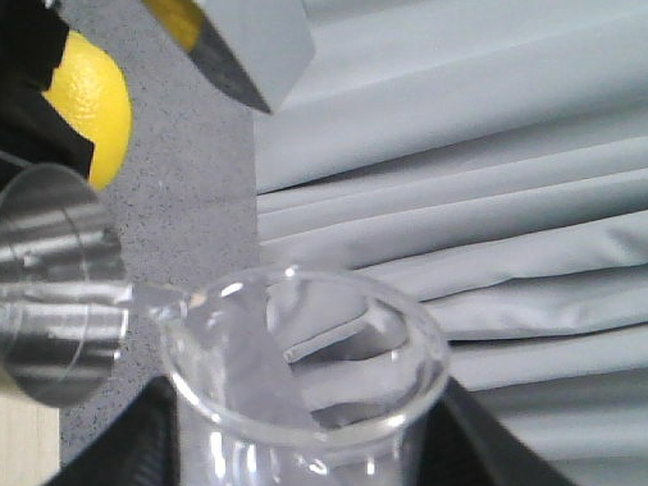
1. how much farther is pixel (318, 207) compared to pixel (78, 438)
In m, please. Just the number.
0.296
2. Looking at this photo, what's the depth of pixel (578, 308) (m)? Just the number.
0.554
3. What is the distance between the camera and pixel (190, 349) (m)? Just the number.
0.116
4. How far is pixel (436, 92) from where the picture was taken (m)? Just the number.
0.647
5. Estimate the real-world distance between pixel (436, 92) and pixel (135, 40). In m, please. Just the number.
0.304
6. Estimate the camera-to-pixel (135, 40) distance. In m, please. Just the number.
0.495
